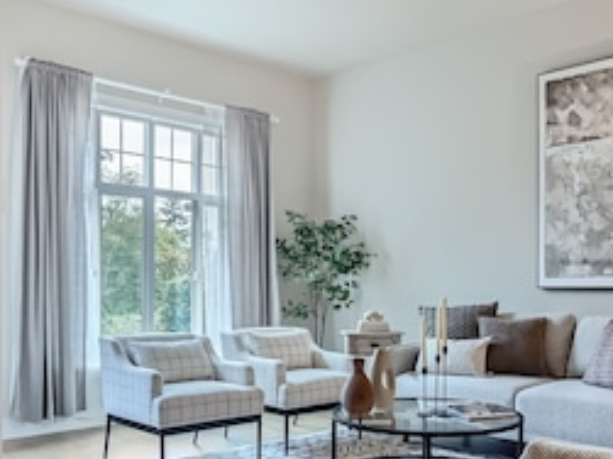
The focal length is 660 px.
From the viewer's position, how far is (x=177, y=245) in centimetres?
553

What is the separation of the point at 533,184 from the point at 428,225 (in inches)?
39.7

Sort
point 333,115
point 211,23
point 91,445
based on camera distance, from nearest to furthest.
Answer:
point 91,445 < point 211,23 < point 333,115

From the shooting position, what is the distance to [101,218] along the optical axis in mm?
5071

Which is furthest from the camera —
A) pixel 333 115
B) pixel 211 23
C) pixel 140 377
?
pixel 333 115

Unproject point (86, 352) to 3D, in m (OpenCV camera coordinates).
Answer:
(-1.60, 0.92, 4.83)

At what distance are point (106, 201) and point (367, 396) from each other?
2880mm

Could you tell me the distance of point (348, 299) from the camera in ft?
20.1

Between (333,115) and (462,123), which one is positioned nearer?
(462,123)

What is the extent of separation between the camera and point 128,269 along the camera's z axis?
17.1 ft

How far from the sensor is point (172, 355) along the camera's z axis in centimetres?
409

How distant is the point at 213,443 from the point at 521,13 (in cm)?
380

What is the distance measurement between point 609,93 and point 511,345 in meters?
1.81

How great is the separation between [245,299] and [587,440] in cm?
314

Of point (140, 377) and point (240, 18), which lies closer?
point (140, 377)

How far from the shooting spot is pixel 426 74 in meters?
5.67

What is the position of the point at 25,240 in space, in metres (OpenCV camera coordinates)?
(-1.89, 0.09, 4.53)

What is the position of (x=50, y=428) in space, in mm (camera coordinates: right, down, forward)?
(-1783, 1402, 4563)

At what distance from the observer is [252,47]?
5761 mm

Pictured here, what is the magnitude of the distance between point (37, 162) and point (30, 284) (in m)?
0.84

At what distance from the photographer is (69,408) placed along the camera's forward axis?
458 cm

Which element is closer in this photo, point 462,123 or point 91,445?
point 91,445

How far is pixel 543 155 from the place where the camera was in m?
4.77
